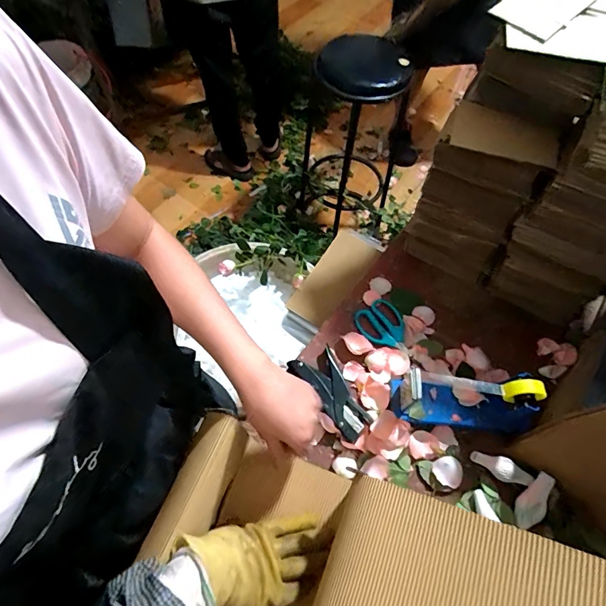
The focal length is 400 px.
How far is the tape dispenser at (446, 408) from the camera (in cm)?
55.0
